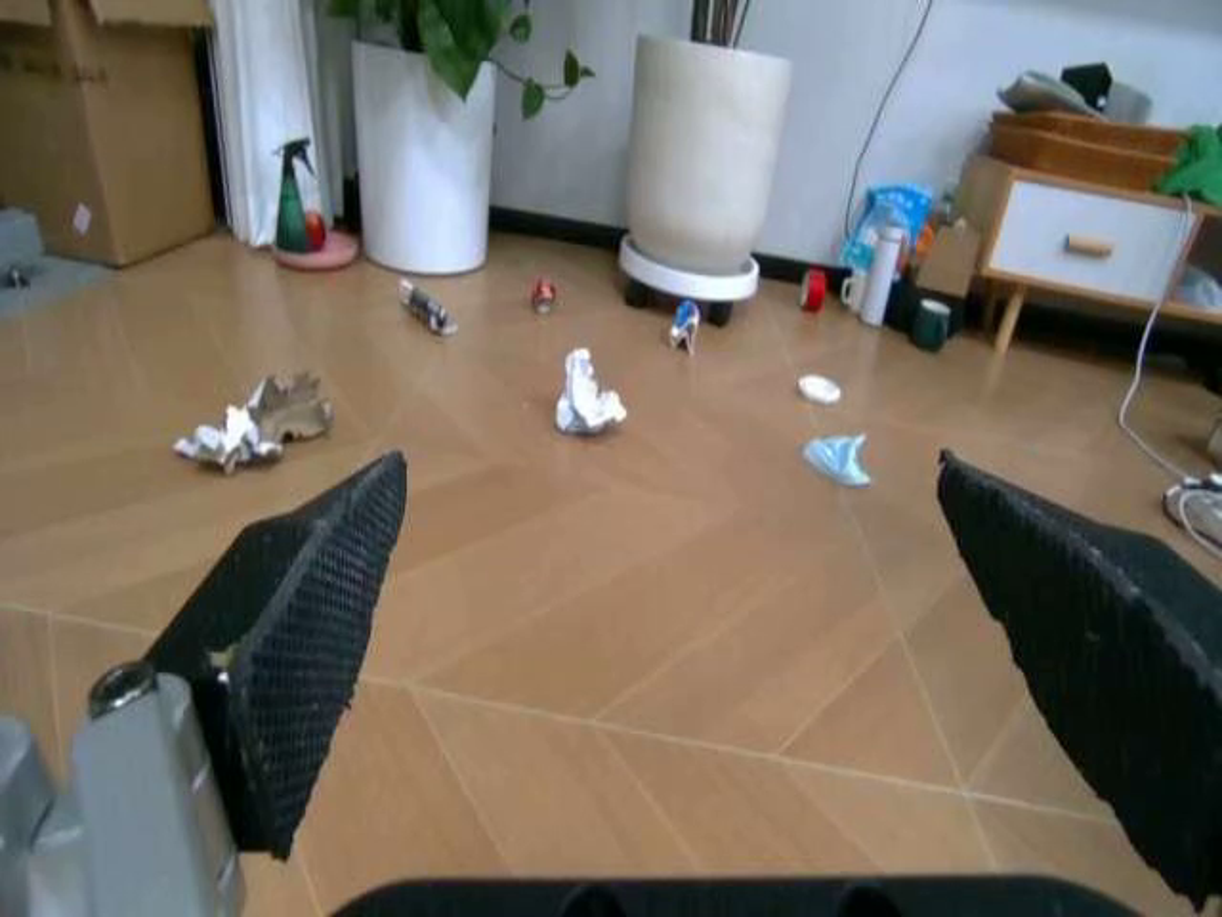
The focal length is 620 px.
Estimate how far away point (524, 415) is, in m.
1.150
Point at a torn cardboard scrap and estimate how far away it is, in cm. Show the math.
Location: (287, 409)
Edges: (197, 459), (317, 392)
Size in the image = √((317 - 197)² + (459 - 392)²) = 137 px
Actual size ≈ 20.3 cm
Distance = focal length × actual size / size in the image = 620 × 20.3 / 137 = 91.9 cm
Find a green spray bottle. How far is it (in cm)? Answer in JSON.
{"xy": [291, 218], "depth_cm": 155.1}
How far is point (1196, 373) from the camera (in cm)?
191.9
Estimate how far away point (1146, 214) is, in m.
1.637
